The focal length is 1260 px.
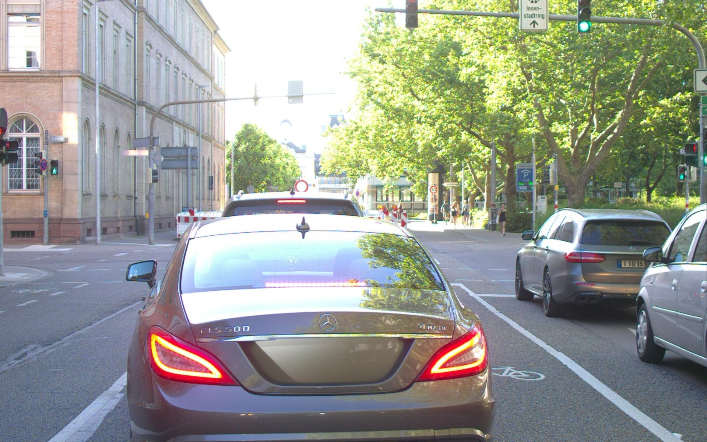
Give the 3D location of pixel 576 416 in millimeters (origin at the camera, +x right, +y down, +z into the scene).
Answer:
(1645, 1449, 9234)

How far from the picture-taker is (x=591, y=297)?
1602 centimetres

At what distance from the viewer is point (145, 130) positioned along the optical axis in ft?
184

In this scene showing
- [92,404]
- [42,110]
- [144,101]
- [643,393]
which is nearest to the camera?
[92,404]

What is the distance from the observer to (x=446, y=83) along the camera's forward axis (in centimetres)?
6675

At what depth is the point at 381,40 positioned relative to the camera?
2798 inches

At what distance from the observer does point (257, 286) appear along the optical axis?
6712mm

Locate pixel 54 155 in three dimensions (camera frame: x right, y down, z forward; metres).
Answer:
(-10.18, -2.06, 43.30)

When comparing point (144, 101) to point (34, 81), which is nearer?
point (34, 81)

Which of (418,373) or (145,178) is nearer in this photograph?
(418,373)

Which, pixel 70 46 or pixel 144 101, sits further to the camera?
pixel 144 101

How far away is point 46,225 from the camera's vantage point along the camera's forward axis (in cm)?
4428

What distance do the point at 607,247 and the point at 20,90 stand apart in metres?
32.2

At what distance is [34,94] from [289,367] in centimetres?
4040

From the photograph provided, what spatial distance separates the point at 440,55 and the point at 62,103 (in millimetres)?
26839

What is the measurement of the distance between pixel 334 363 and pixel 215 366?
0.54 metres

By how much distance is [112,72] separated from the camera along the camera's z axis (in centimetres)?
4961

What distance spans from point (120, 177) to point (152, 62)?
8.27m

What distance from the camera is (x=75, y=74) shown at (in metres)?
44.2

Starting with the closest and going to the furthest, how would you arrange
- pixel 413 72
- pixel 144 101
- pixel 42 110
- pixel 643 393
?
pixel 643 393 < pixel 42 110 < pixel 144 101 < pixel 413 72

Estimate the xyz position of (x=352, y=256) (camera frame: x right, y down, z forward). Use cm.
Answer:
(1, 24, 758)

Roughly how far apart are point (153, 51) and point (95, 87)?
11.6 metres

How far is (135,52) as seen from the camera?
53792mm
